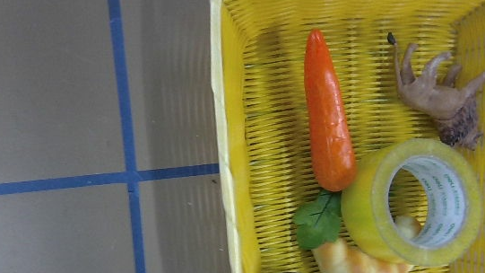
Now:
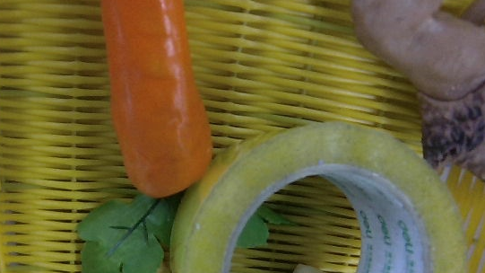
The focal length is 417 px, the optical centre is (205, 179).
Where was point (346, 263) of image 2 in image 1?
[418, 210]
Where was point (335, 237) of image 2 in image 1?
[411, 197]
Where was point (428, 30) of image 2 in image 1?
[433, 94]
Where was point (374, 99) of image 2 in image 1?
[412, 126]
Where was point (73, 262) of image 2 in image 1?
[289, 241]
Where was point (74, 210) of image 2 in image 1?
[287, 212]
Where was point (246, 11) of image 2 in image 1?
[351, 102]
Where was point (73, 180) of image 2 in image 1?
[286, 197]
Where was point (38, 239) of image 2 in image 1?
[272, 232]
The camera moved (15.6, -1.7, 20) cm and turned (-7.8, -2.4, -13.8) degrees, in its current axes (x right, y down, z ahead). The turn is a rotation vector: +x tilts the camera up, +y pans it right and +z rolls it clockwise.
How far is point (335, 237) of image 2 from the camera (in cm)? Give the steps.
Same point in image 1: (411, 197)
Lens distortion: small
Corrected for the turn = (411, 197) rotated by (7.8, 2.4, 13.8) degrees = (428, 192)
Parallax in x = 428 − 335 = 93 px
Pixels from centre = 428 − 205 = 223 px
Depth = (focal length × move right − pixels from centre × move ahead) / parallax = (417 × 15.6 − 223 × 20) / 93 = (6505.2 − 4460) / 93 = 2045.2 / 93 = 22.0 cm
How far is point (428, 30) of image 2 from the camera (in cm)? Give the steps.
Same point in image 1: (433, 94)
Lens distortion: small
Corrected for the turn = (433, 94) rotated by (7.8, 2.4, 13.8) degrees = (485, 94)
Parallax in y = 94 − 30 = 64 px
Pixels from centre = 94 − 179 = -85 px
Depth = (focal length × move down − pixels from centre × move ahead) / parallax = (417 × (-1.7) − (-85) × 20) / 64 = (-708.9 − (-1700)) / 64 = 991.1 / 64 = 15.5 cm
